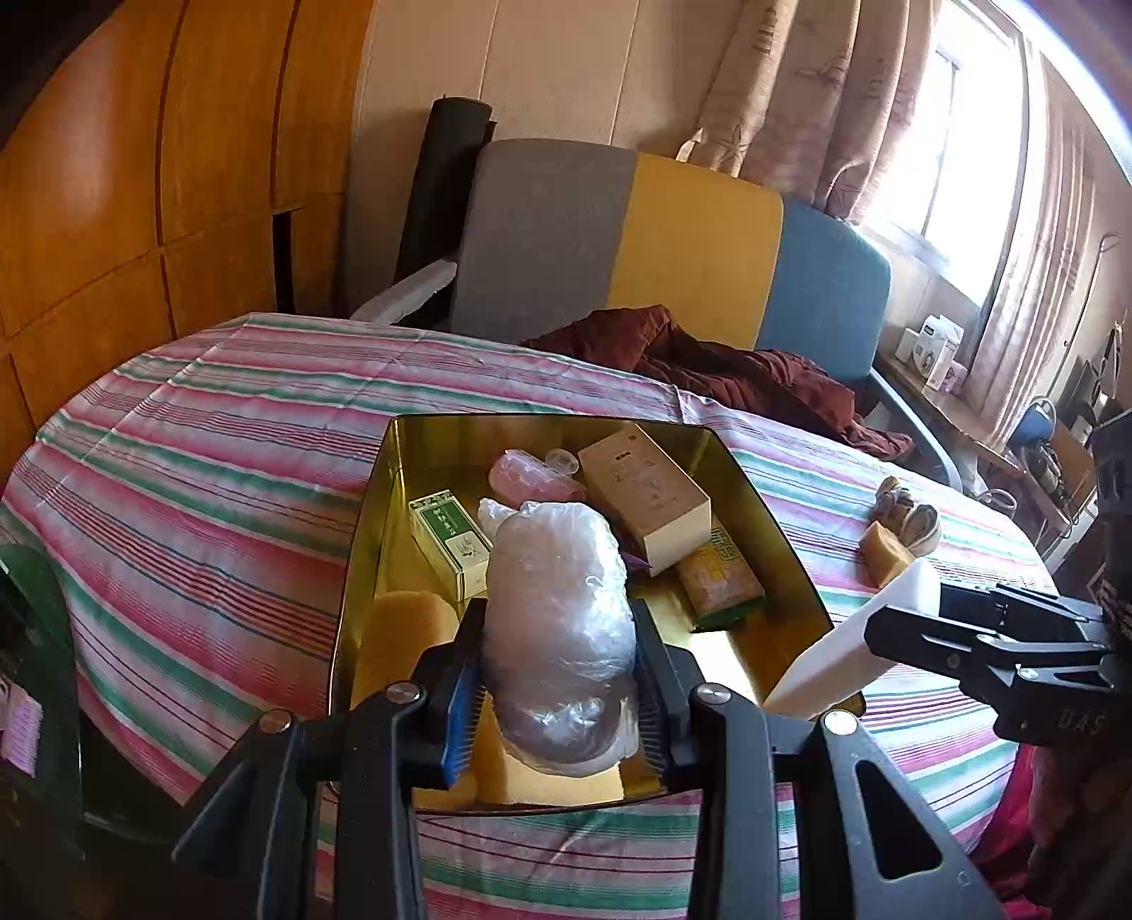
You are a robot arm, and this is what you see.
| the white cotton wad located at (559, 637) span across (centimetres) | 3.6 |
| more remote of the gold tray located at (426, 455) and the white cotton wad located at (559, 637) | gold tray |
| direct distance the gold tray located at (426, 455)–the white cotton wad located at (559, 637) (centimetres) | 28.4 |
